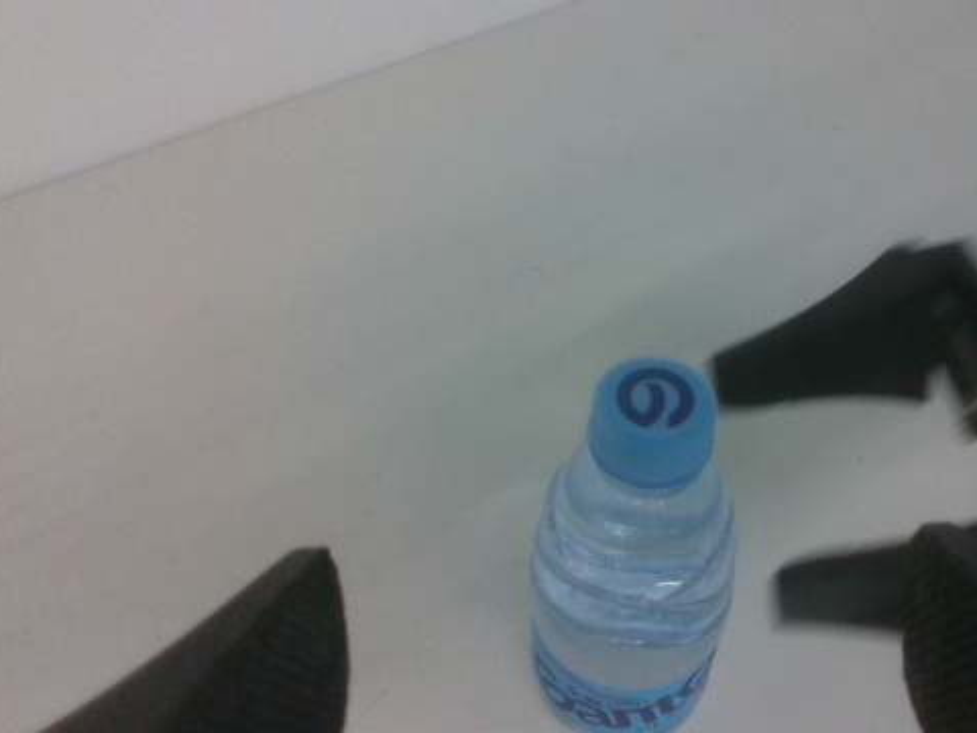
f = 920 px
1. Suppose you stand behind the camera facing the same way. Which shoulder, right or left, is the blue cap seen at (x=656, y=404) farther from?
left
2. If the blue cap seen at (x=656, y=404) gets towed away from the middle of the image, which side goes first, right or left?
right
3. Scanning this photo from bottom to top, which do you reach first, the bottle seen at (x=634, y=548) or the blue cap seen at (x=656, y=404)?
the bottle
